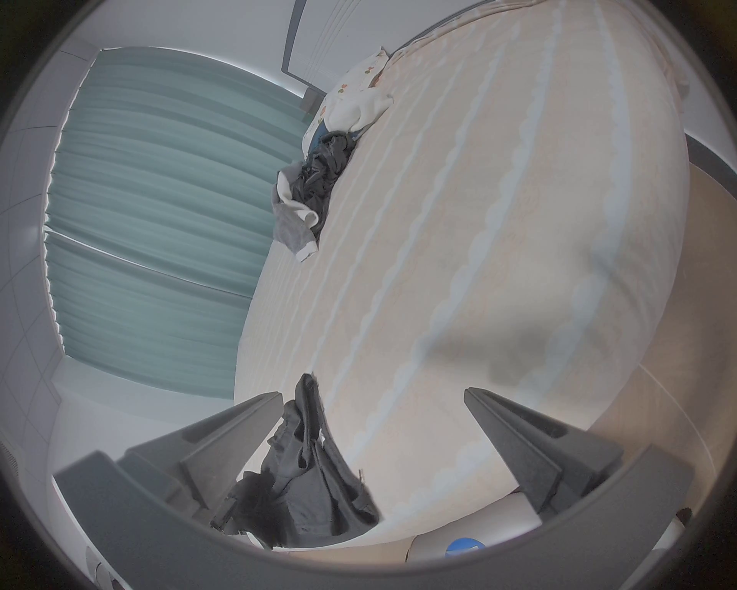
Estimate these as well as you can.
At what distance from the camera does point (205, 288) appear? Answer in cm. approximately 146.0 centimetres
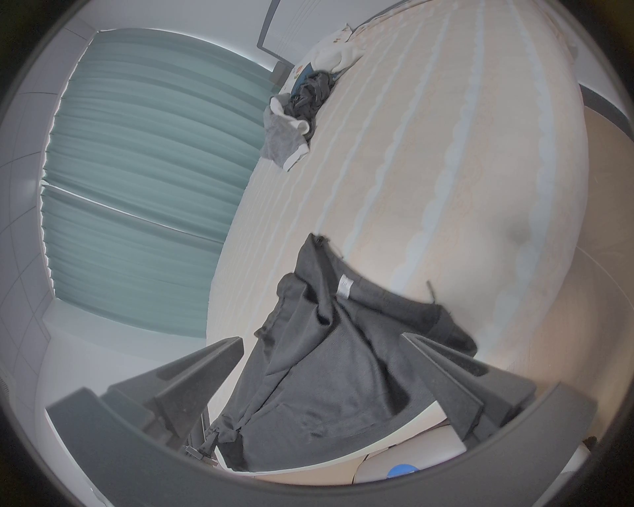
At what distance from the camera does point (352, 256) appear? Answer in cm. approximately 17.8 centimetres
